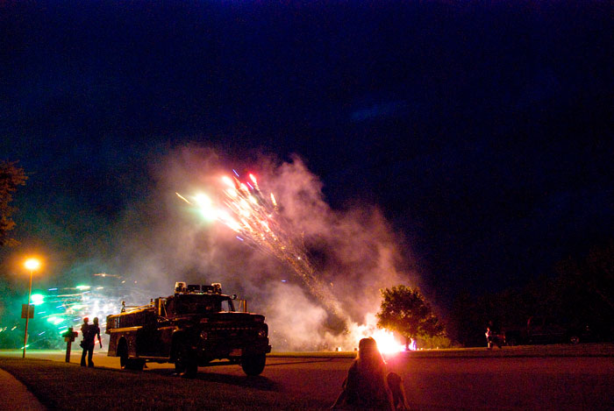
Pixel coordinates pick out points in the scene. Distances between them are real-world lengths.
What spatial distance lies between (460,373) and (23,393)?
1094cm

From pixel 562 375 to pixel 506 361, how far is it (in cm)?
494

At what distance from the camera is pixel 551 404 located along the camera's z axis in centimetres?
810

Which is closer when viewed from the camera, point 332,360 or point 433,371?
point 433,371

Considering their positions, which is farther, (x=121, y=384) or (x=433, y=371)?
(x=433, y=371)

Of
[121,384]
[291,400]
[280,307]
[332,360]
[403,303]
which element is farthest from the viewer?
[280,307]

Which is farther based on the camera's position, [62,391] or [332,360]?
[332,360]

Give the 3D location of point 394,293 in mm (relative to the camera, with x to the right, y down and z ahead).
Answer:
(11640, 11698, 62812)

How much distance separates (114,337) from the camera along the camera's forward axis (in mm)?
19531

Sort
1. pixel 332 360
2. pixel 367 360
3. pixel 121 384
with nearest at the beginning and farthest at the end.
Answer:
pixel 367 360, pixel 121 384, pixel 332 360

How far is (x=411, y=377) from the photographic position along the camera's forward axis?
42.0 ft

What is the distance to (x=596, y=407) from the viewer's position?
767 centimetres

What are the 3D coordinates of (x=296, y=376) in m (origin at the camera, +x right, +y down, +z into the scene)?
(-0.33, 5.20, 14.31)

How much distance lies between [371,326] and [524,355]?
58508 millimetres

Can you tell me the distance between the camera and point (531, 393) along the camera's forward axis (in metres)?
9.22

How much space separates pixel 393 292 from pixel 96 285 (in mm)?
39797

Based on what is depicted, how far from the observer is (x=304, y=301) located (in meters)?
78.4

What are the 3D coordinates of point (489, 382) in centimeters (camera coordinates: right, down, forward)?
(428, 416, 1106)

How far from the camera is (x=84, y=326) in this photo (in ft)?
66.6

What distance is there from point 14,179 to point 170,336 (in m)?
11.0

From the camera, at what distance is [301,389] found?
1105cm

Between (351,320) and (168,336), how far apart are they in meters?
66.7

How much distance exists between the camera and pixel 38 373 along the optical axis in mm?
15070
